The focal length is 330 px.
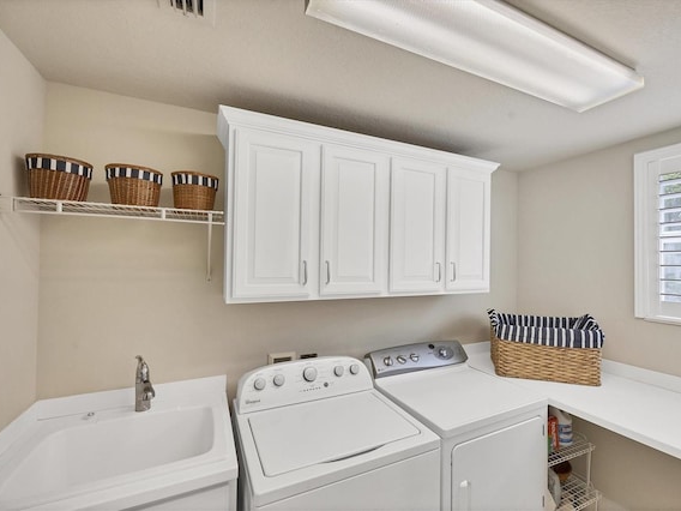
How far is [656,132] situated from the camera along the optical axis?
5.95ft

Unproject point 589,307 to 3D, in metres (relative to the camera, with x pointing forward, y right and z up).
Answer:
(2.18, 1.73, -0.36)

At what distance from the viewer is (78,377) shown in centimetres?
152

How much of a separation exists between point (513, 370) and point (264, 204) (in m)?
1.79

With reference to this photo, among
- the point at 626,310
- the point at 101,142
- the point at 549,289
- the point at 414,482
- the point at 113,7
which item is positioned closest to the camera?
the point at 113,7

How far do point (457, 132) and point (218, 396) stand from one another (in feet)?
6.53

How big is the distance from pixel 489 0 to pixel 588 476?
264cm

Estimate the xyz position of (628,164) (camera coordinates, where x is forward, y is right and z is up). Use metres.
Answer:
(1.96, 1.82, 0.57)

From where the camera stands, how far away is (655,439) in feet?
4.22

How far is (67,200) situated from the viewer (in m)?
1.30

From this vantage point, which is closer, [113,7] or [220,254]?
[113,7]

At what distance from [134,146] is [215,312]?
898 mm

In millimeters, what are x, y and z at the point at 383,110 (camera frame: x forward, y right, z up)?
(1672, 223, 746)

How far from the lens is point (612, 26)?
1.03 meters

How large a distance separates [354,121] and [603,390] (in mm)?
2073

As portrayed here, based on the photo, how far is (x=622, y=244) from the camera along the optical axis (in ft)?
6.51

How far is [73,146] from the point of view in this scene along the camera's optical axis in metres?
1.53

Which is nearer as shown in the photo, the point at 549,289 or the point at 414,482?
the point at 414,482

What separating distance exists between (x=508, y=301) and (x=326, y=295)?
1.85m

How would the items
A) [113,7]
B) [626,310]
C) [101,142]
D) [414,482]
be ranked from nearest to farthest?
[113,7] < [414,482] < [101,142] < [626,310]

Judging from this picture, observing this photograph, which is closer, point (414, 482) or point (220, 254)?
point (414, 482)

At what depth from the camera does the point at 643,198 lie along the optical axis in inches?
74.0

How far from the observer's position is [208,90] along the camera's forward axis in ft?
5.04
